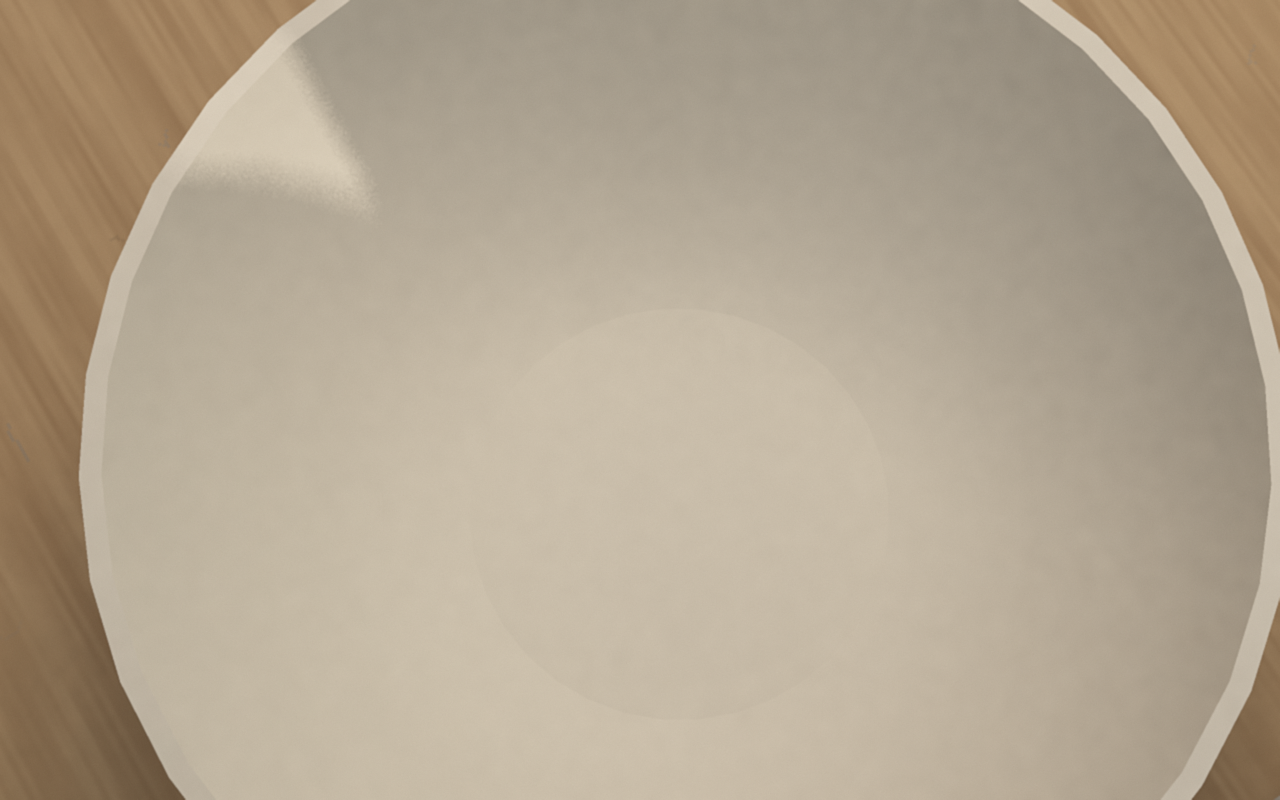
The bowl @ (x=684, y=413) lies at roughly 0.358 m from the camera.
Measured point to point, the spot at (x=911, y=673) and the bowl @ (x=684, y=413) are 0.054 m apart.
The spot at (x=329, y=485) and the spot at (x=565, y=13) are 0.080 m apart.
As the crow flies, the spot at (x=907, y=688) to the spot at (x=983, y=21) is 0.101 m.
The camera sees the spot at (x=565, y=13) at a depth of 0.340 m.
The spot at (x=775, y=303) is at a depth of 0.362 m.
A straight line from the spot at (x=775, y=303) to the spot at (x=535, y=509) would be 0.051 m long.
